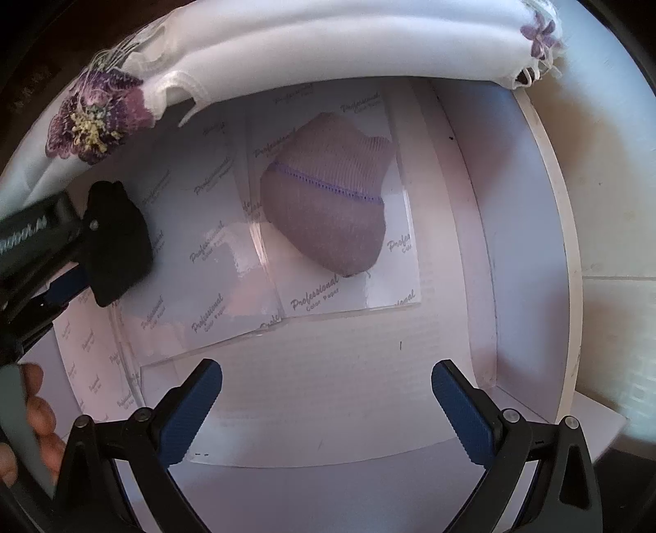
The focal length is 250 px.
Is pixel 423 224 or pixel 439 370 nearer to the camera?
pixel 439 370

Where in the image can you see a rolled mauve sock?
(328, 205)

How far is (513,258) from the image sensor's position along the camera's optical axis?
0.144 m

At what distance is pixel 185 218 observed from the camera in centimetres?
17.6

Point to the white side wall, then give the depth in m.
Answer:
[529, 254], 0.127 m

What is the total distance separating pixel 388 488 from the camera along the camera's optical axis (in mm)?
121

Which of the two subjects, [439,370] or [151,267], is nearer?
[439,370]

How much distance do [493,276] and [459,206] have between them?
0.060m

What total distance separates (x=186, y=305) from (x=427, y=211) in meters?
0.193

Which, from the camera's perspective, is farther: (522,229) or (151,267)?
(151,267)

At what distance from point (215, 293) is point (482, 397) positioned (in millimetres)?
173

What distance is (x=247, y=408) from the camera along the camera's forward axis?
0.575 ft

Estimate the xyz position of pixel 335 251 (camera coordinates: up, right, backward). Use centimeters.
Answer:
(1.5, 0.6, -14.3)

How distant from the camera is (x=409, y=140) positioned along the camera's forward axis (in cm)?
17.2

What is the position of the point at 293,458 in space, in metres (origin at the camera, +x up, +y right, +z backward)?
(-0.147, -0.026, -0.172)

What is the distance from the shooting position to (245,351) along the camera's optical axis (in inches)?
6.91

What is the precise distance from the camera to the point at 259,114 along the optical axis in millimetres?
175

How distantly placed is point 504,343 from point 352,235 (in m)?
0.149

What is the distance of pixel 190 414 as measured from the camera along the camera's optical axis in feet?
0.240
